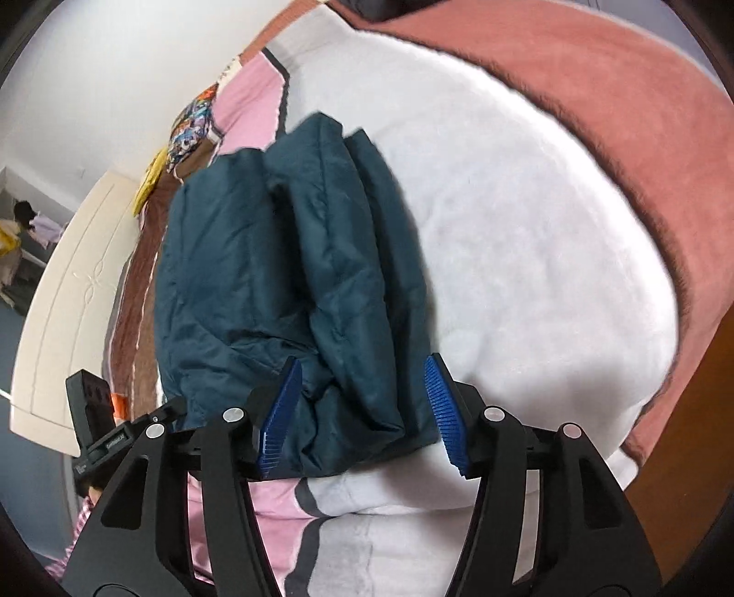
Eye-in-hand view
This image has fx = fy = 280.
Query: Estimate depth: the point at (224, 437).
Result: 2.4 inches
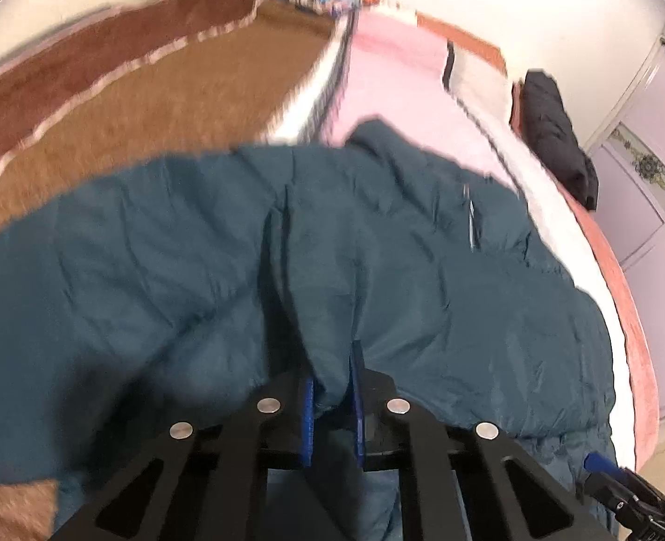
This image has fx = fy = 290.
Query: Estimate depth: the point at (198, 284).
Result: 4.8 inches
